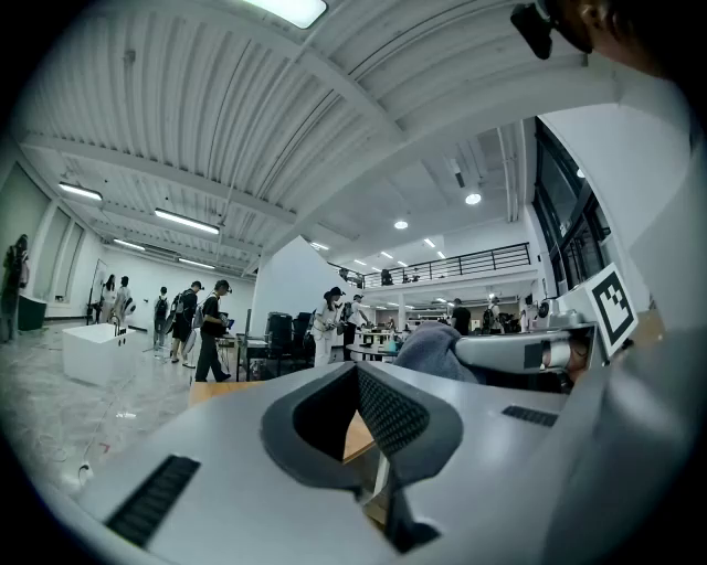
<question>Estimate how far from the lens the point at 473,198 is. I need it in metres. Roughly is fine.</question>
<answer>4.59 m</answer>
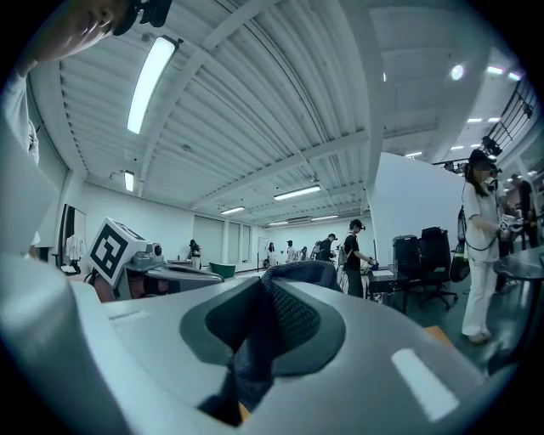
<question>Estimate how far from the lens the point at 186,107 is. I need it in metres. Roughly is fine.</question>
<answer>1.18 m</answer>
